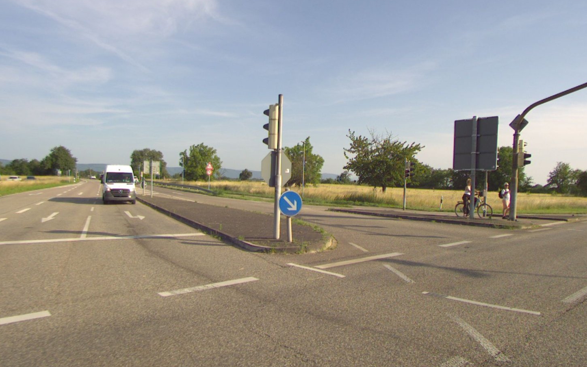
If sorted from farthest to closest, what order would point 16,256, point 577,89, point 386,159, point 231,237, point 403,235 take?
point 386,159, point 577,89, point 403,235, point 231,237, point 16,256

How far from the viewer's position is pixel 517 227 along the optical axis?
15.5m

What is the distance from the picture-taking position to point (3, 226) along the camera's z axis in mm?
13315

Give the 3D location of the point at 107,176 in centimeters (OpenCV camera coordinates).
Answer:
(-1283, -43, 2734)

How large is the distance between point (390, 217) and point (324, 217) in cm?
312

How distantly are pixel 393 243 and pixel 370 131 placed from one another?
40.7 metres

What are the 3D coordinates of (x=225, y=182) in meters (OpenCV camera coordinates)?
(-9.70, -0.14, 57.31)

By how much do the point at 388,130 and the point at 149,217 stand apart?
121 feet

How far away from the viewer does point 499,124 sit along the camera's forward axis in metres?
17.7

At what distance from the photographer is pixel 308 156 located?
167 ft

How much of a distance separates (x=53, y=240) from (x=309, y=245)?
6.67 m

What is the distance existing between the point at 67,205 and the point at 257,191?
23032mm

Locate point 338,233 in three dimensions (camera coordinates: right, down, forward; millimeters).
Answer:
(1414, 1516, 12778)

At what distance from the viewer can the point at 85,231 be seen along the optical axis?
40.7 ft

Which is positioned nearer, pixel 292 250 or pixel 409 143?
pixel 292 250

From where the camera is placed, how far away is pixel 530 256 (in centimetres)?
918

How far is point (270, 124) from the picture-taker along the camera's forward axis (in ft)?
34.0

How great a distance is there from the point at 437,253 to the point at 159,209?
53.1 feet

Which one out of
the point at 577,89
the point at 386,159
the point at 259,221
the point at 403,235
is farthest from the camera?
the point at 386,159

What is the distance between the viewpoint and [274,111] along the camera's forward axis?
413 inches

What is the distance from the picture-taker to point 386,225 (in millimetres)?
15461

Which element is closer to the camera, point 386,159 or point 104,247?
point 104,247

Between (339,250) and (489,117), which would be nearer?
(339,250)
